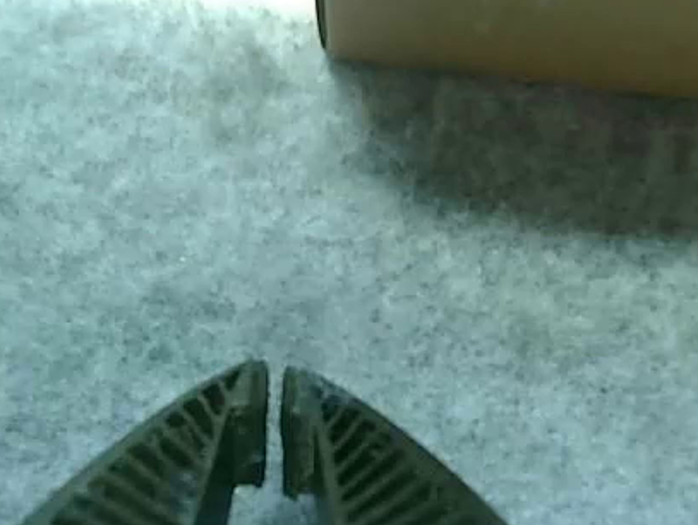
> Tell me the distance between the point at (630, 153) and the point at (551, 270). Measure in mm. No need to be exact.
Approx. 27 mm
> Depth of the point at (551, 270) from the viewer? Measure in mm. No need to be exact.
Approx. 143 mm
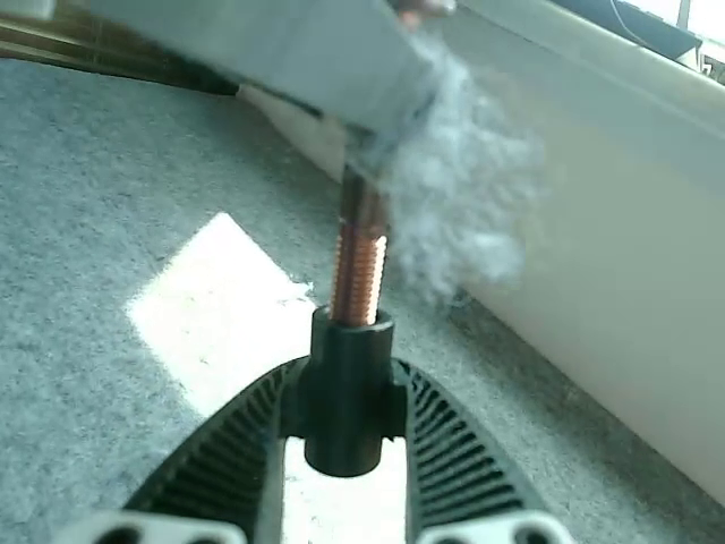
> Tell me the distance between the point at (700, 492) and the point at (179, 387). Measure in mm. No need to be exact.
Approx. 431 mm
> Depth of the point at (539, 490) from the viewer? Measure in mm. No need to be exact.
Approx. 353 mm
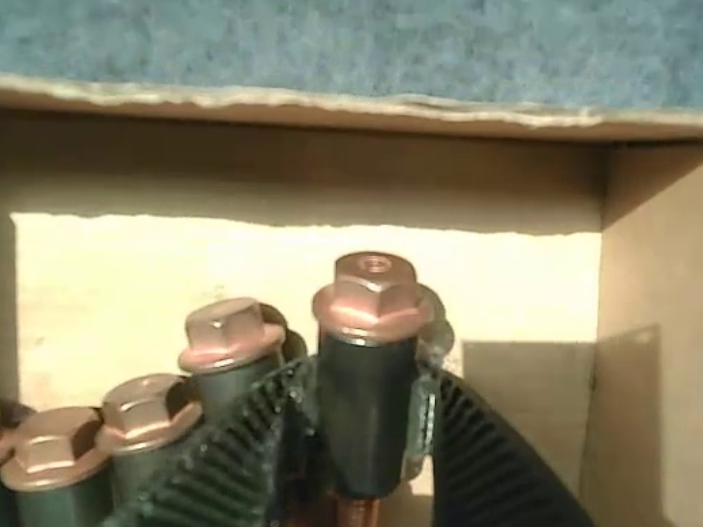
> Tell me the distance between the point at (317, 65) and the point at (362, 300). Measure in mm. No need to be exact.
Approx. 57 mm
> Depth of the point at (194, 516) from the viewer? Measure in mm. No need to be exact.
Approx. 85 mm
